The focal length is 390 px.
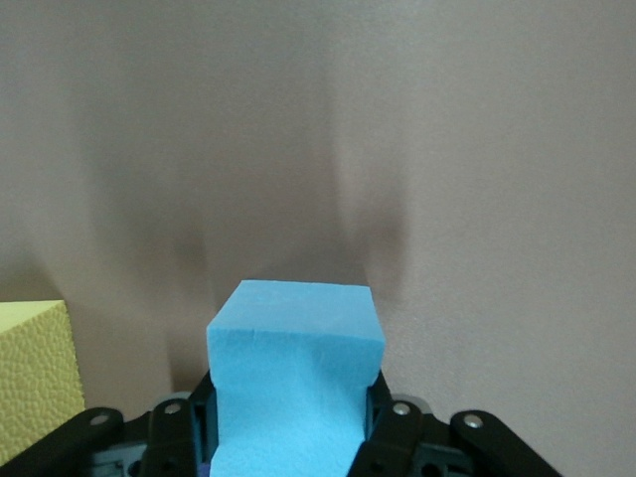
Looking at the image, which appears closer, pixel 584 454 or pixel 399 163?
pixel 399 163

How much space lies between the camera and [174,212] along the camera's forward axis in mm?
177

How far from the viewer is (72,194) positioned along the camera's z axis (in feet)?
0.579

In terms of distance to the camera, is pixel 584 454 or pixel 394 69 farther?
pixel 584 454

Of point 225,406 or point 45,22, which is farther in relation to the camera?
point 45,22

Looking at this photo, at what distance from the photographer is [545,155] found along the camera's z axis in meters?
0.166

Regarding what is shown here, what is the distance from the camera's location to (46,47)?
0.538 ft

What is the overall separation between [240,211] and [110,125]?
0.069 metres

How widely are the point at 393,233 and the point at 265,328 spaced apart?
0.077 m

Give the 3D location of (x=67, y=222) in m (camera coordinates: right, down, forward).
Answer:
(-0.119, -0.010, 0.179)

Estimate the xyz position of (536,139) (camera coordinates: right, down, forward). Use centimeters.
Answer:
(9.3, -4.5, 16.5)

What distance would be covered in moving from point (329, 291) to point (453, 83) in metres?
0.103

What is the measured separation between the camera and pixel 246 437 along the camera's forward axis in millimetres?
136

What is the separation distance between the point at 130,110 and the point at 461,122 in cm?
14.4

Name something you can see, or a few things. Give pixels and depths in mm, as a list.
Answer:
- light blue block (294, 369): 130 mm

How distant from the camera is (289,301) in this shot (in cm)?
15.5

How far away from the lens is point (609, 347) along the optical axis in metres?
0.182

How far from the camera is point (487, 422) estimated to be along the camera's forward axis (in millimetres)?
105
